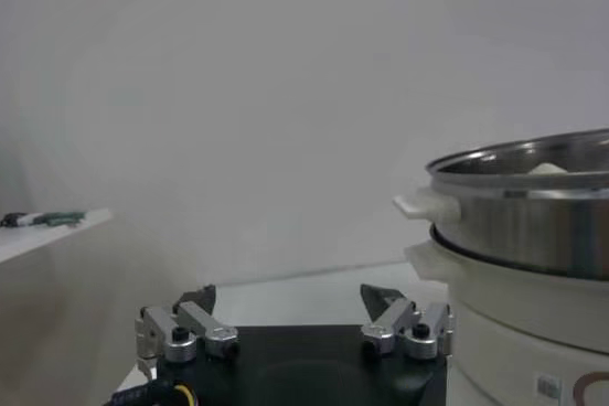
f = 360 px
the white handle near [427, 204] depth estimate - 0.33 m
physical length of the white handle near [427, 204] - 0.07 m
